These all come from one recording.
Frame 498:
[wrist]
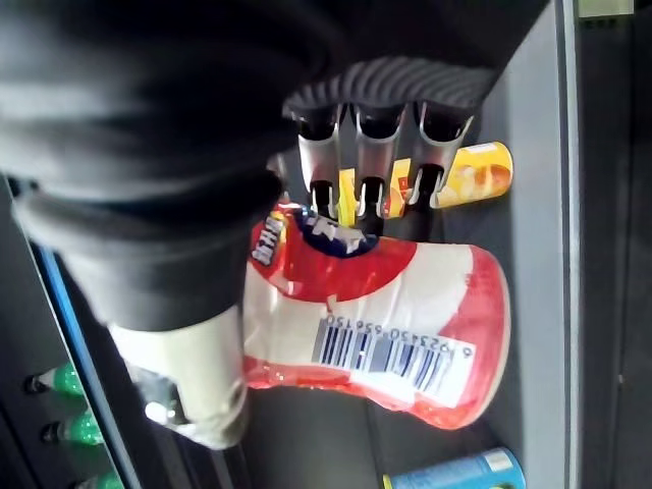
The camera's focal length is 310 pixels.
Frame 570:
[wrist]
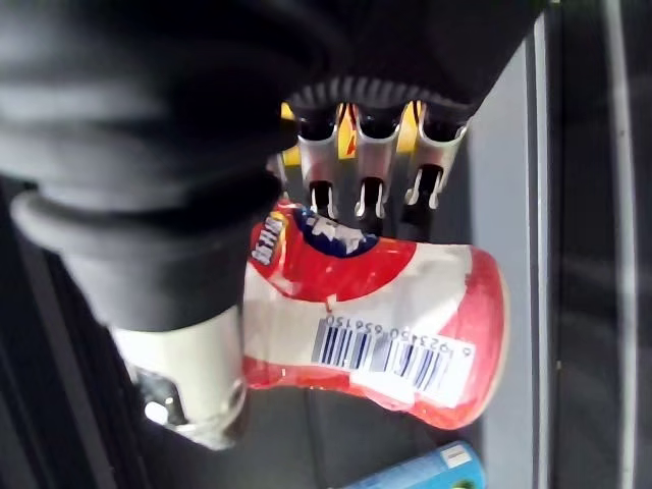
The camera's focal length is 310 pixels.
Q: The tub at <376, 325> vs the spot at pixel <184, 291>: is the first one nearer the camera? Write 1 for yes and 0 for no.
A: 0
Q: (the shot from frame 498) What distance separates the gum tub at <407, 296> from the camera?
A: ~3.9 inches
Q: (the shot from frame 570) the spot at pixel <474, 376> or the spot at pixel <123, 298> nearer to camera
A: The spot at pixel <123, 298>
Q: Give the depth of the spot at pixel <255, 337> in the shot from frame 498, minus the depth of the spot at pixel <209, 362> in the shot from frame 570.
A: 0.9 inches
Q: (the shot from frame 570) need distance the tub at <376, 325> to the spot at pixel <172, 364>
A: ~2.3 inches
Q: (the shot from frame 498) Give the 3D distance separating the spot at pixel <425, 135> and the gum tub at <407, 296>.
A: ~2.5 inches
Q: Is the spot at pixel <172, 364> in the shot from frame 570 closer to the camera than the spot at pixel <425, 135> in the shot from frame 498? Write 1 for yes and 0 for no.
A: 1
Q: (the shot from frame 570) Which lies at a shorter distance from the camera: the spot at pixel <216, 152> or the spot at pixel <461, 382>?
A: The spot at pixel <216, 152>
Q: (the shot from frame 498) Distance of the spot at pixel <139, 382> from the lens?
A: ~2.9 inches
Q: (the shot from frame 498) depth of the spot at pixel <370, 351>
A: ~3.8 inches
